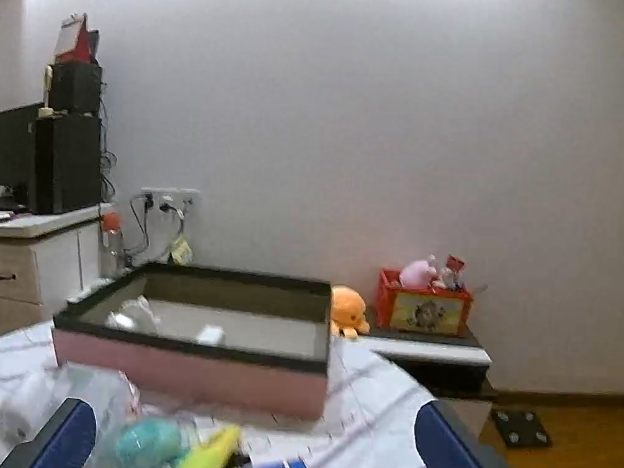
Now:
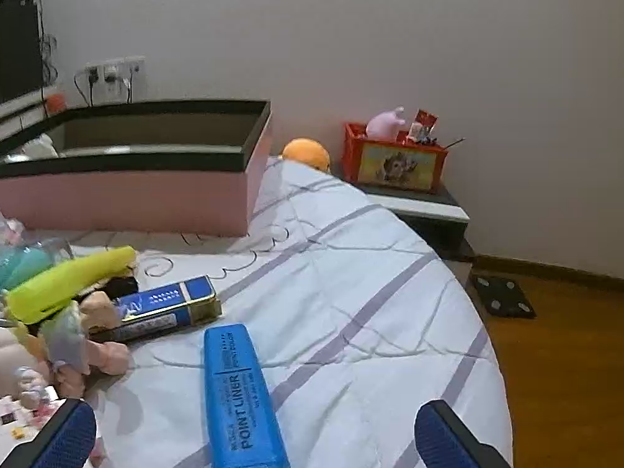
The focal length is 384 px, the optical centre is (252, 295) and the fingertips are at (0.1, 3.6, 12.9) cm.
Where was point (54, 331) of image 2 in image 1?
out of view
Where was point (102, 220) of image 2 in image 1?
[204, 393]
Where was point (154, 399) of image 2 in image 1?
out of view
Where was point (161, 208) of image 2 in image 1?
[258, 393]
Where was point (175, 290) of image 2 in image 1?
out of view
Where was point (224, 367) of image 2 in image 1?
out of view
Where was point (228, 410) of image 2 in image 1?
out of view
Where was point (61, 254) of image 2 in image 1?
[186, 429]
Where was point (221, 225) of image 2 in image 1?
[303, 410]
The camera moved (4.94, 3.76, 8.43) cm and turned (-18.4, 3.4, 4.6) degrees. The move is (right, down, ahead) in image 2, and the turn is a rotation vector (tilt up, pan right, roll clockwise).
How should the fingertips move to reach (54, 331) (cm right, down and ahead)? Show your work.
In image 1: out of view, so can't triangulate
Depth ≈ 14.6 cm
Right of the camera ≈ -8.4 cm
Down from the camera ≈ 1.5 cm
From the fingertips = (right, down, depth) - fingertips = (-8.4, 1.5, 14.6) - (0.1, 3.6, 12.9) = (-8.5, -2.1, 1.7) cm
Between the fingers? no
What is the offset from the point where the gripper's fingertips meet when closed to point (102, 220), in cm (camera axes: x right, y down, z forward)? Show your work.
In image 1: (204, 393)
Lens distortion: too large to triangulate
Depth ≈ 26.0 cm
Right of the camera ≈ -10.9 cm
Down from the camera ≈ -5.4 cm
From the fingertips = (right, down, depth) - fingertips = (-10.9, -5.4, 26.0) - (0.1, 3.6, 12.9) = (-11.0, -9.0, 13.1) cm
Between the fingers? no
